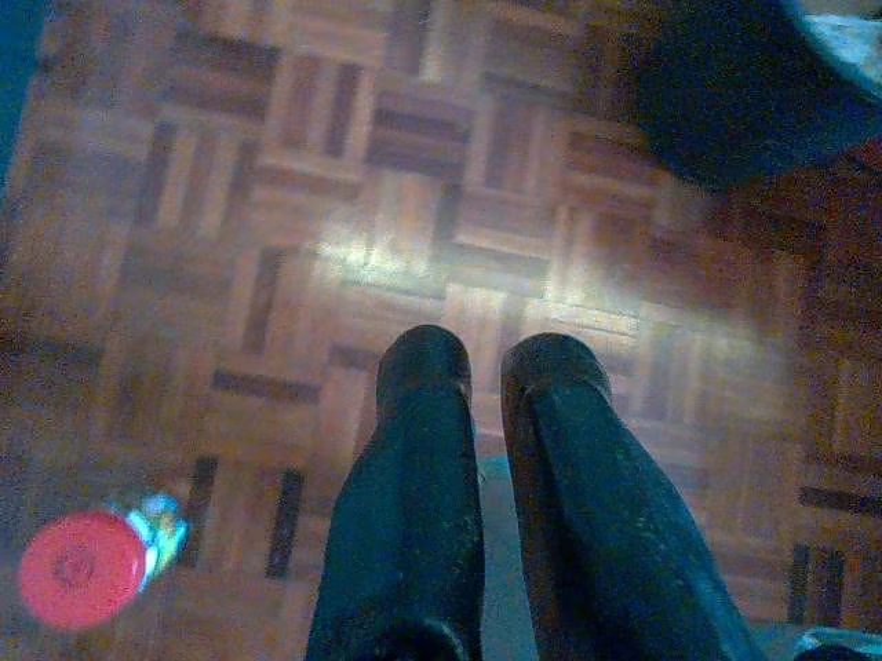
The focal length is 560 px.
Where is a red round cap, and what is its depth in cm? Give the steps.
Position in the image: (81, 568)
Edge pixels: (44, 528), (117, 611)
Apparent span = sqrt((117 - 44)^2 + (611 - 528)^2) = 111 px
Real span: about 9.7 cm
Distance from the camera = focal length * real span / apparent span = 560 * 9.7 / 111 = 48.9 cm
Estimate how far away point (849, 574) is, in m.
0.70
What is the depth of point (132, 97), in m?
0.64
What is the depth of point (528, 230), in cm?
68.1
